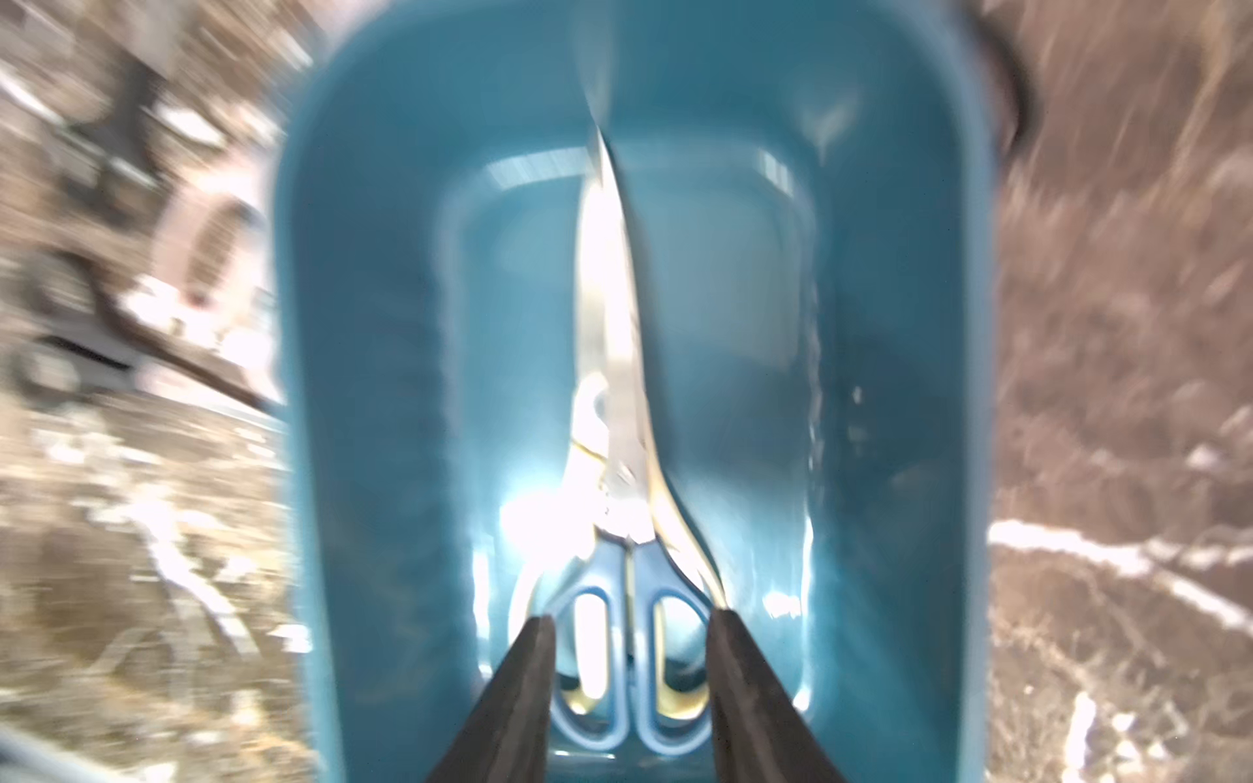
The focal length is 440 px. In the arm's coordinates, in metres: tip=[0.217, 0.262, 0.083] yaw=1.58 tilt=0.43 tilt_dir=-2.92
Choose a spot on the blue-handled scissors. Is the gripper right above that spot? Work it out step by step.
Blue-handled scissors: at (633, 575)
Where the gripper would land: (642, 524)
Gap right in the image ≈ -0.003 m
Gap up in the image ≈ -0.019 m
Image right, in the arm's axes = (cos(yaw), sin(yaw)) = (cos(1.58), sin(1.58)) = (-0.009, 1.000)
Image up, in the arm's axes = (-sin(yaw), cos(yaw)) = (-1.000, -0.009)
Move = gap right × image right + gap up × image up = -0.003 × (-0.009, 1.000) + (-0.019) × (-1.000, -0.009) = (0.019, -0.003) m
Goal = tip + move = (0.217, 0.262) + (0.019, -0.003) = (0.236, 0.259) m
Distance to move = √(0.019² + (-0.003)²) = 0.019 m
Lined up (within 0.02 m)? 0.019 < 0.02, so yes
